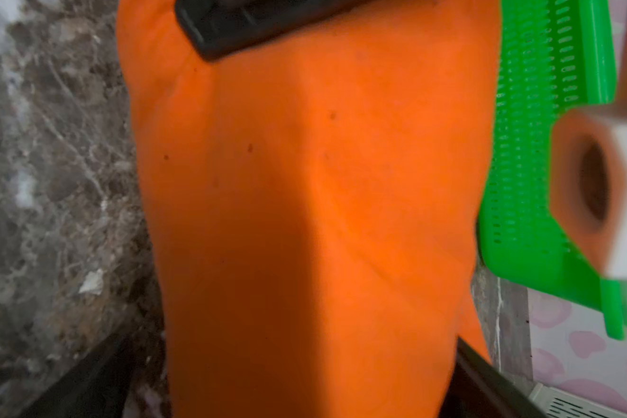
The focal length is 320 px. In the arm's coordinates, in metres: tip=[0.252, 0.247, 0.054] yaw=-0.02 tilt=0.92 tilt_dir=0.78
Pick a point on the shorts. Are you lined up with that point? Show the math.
Shorts: at (293, 180)
Spot straight below the gripper: (279, 352)
Error right in the picture ≈ -0.026 m, after correcting for the viewing angle (in raw pixels, the point is right of the landing spot)
Error up in the picture ≈ 0.042 m
Picture right, in the arm's axes = (cos(yaw), sin(yaw)) = (cos(-0.02), sin(-0.02)) = (1.000, -0.020)
Picture up, in the arm's axes = (-sin(yaw), cos(yaw)) = (0.020, 1.000)
Move = error right · picture right + error up · picture up = -0.026 · (1.000, -0.020) + 0.042 · (0.020, 1.000) = (-0.025, 0.043) m
New position = tip + move = (0.252, 0.247) + (-0.025, 0.043) = (0.227, 0.290) m
Distance to move = √((-0.025)² + 0.043²) = 0.050 m
Lined up (within 0.02 m)? 0.050 ≥ 0.02, so no
